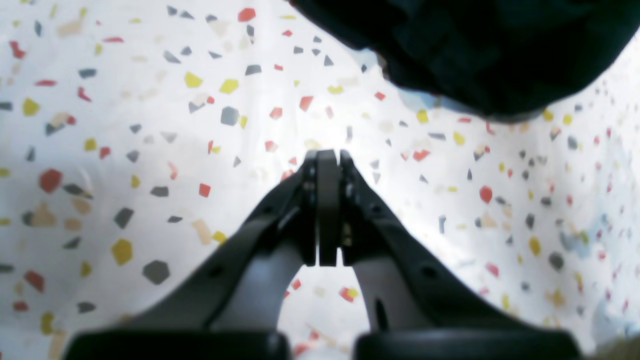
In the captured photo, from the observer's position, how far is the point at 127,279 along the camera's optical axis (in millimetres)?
165

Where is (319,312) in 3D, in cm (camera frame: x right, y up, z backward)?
(-0.4, -8.8, -18.4)

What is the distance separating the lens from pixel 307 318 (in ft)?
0.596

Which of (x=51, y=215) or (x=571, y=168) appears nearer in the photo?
(x=51, y=215)

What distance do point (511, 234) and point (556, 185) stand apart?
0.067 meters

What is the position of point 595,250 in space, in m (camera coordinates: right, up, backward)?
(0.241, -0.060, -0.238)

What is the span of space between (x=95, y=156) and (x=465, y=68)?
0.929ft

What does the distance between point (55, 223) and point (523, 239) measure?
0.339m

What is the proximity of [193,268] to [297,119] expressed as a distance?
4.90 inches

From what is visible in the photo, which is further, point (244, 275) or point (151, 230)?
point (151, 230)

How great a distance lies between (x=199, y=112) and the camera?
19.1cm

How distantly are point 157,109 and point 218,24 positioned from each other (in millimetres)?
80

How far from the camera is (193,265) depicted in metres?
0.174

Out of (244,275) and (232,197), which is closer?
(244,275)

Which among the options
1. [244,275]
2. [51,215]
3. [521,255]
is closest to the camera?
[244,275]

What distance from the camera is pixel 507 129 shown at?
0.240m

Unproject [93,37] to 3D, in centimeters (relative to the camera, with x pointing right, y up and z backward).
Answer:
(-16.2, 10.1, -18.6)

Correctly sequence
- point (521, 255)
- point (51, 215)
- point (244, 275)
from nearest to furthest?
point (244, 275) → point (51, 215) → point (521, 255)

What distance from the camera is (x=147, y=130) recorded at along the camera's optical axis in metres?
0.183

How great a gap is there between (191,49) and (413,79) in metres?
0.175

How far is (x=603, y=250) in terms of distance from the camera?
0.240 metres

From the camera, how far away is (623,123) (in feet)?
0.868

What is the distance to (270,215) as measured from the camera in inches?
3.30
